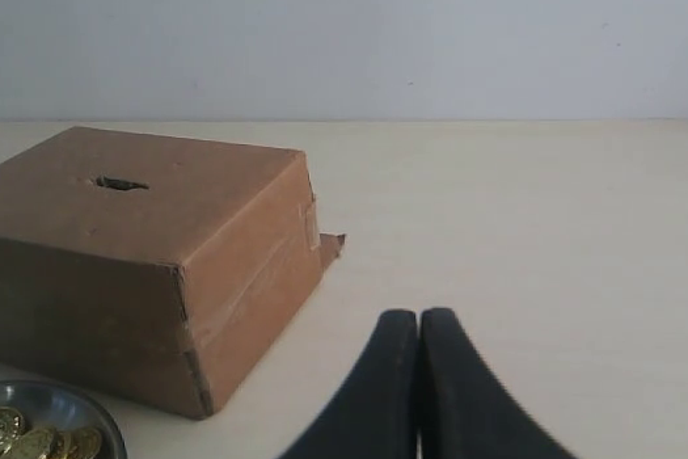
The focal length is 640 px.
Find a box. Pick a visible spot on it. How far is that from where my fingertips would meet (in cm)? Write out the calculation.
Where the fingertips would meet: pixel (418, 359), depth: about 12.0 cm
Box: pixel (157, 256), depth: about 33.0 cm
Ahead = object depth - fingertip depth = 33.0 - 12.0 = 21.0 cm
Right of the fingertips: about -13.0 cm
Down from the fingertips: about 0.6 cm
Total distance = sqrt(ahead^2 + right^2 + down^2) = sqrt(21.0^2 + (-13.0)^2 + 0.6^2) = 24.7 cm
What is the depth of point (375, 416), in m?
0.08
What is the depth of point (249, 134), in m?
0.74
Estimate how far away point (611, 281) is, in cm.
46.5
